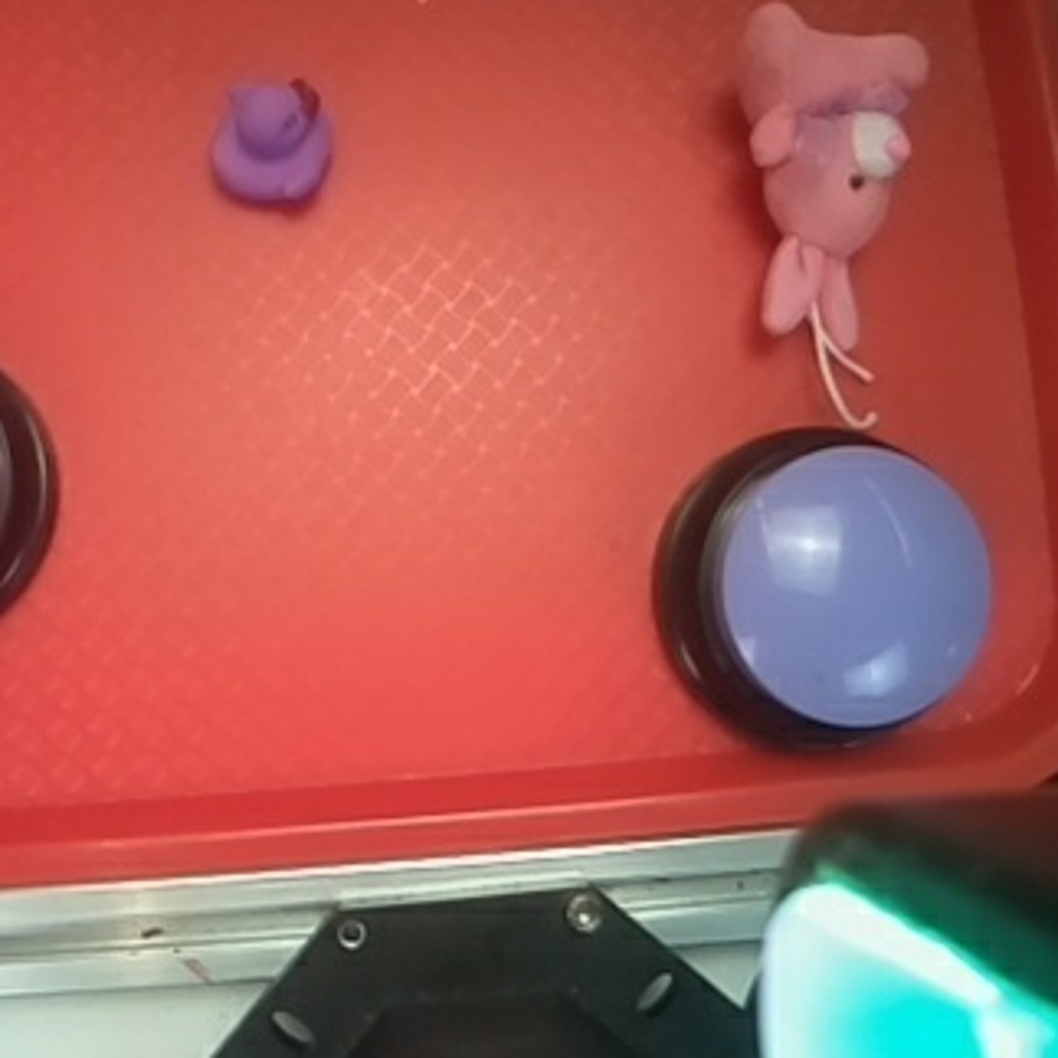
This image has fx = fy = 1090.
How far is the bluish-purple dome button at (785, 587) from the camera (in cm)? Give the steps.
True size ≈ 8.5 cm
Edge pixels: (656, 587), (990, 587)
Size in the image = 990 − 656 = 334 px
Distance from the camera = focal length × true size / size in the image = 1090 × 8.5 / 334 = 27.7 cm
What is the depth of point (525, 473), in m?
0.30
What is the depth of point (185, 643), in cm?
29.8
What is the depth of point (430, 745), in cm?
29.8
